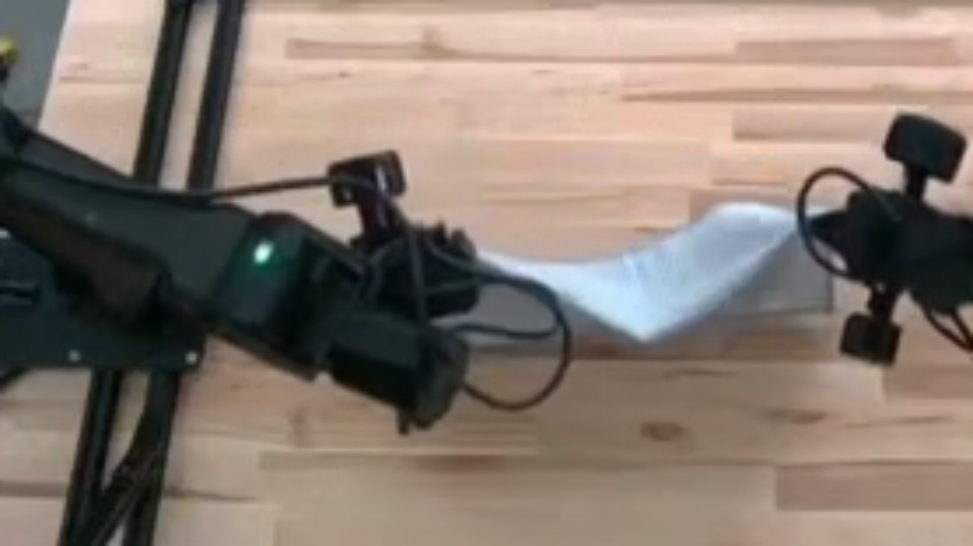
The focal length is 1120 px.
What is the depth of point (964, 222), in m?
0.697
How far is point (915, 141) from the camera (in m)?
0.825
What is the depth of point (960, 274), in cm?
69.1
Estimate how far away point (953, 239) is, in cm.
69.8
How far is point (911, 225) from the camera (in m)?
0.779
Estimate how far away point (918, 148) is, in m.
0.824
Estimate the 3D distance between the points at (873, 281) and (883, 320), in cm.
6.6
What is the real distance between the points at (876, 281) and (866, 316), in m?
0.057
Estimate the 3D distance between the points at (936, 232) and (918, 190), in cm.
13.3
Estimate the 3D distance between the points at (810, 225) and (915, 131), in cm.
12.1
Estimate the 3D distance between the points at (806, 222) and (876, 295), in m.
0.092
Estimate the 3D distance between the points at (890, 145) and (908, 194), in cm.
4.0
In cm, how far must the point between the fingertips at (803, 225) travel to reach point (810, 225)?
0.7
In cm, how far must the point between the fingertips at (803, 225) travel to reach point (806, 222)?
0.9
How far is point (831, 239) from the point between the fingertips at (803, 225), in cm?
3.9
